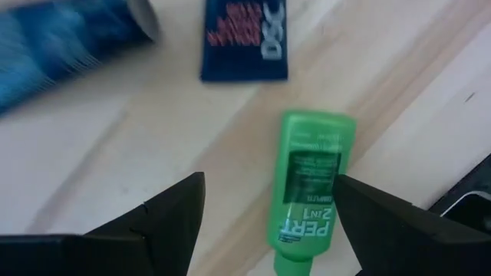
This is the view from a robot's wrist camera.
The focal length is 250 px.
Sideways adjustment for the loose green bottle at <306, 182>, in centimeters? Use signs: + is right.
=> 2.1
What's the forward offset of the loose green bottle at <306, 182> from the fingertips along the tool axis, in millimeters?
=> 18
